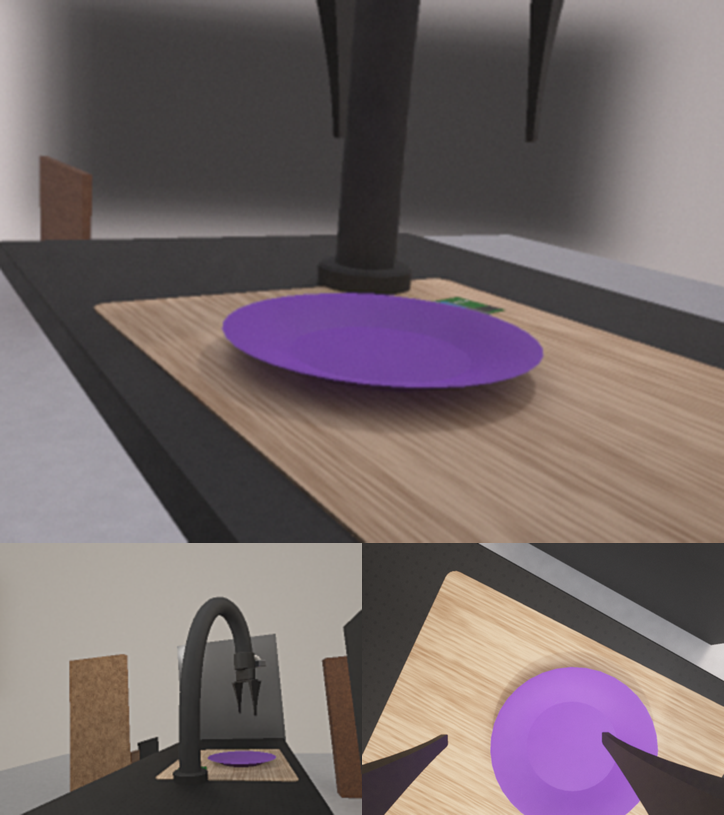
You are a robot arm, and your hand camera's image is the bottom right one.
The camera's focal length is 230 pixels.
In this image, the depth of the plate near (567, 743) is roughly thirty centimetres.
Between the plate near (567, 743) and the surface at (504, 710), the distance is nine centimetres.
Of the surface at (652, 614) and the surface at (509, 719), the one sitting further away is the surface at (652, 614).
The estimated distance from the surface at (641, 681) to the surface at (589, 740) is ten centimetres.
